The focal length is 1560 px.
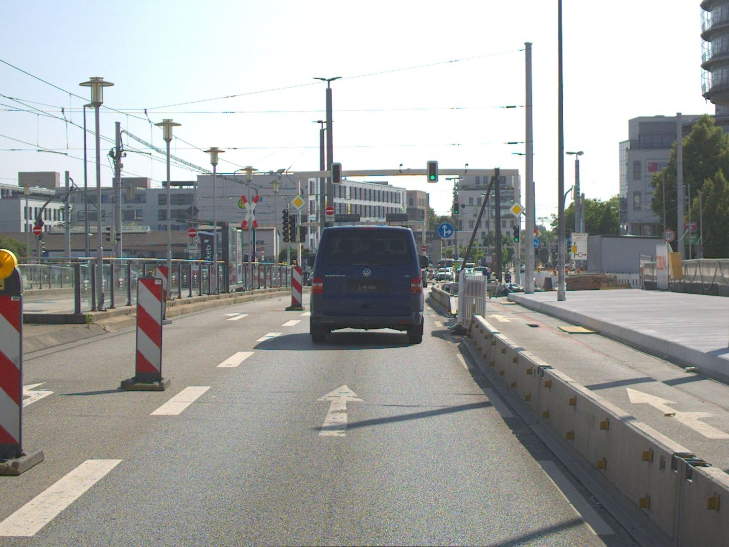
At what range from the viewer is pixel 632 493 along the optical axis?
9066mm

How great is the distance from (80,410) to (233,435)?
2324mm

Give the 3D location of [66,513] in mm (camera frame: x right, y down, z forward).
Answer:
(-1708, 1367, 8970)

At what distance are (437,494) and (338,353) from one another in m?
13.1

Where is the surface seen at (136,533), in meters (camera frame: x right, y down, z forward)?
(-1.23, 1.39, 8.43)

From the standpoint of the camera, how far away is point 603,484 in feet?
32.6

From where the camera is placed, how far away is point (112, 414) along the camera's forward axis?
14.4m

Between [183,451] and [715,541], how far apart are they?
5785 mm

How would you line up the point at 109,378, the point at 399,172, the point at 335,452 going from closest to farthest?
1. the point at 335,452
2. the point at 109,378
3. the point at 399,172

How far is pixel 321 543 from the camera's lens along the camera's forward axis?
8.10 metres

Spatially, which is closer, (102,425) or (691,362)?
(102,425)

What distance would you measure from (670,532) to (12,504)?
3940 millimetres

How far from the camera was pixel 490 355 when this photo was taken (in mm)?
22073

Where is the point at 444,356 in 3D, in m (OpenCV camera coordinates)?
(1.16, 1.19, 22.67)

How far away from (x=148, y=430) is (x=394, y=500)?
13.7 feet

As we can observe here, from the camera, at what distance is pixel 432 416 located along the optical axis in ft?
47.4

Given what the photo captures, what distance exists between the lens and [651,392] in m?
17.0

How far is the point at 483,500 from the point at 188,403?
20.7 ft

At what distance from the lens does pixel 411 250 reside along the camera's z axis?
24751 millimetres

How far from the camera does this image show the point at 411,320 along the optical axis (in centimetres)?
2465

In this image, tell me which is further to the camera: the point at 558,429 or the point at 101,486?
the point at 558,429

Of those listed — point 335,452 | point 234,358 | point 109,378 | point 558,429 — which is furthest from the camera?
point 234,358

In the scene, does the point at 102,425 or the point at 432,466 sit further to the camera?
the point at 102,425
